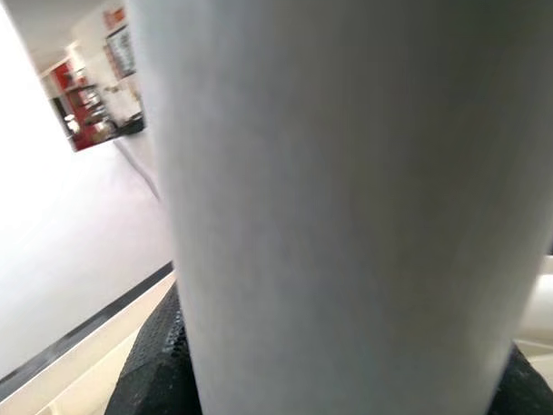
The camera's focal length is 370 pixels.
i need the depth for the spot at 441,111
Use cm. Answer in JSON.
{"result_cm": 4.3}
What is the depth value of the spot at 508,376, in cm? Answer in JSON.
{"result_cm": 6.5}
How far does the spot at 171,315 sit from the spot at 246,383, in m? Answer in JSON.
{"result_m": 0.019}
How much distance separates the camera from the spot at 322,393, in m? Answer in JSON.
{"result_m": 0.059}
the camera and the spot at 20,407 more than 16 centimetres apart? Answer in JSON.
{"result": true}
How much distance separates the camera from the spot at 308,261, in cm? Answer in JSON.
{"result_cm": 5.0}
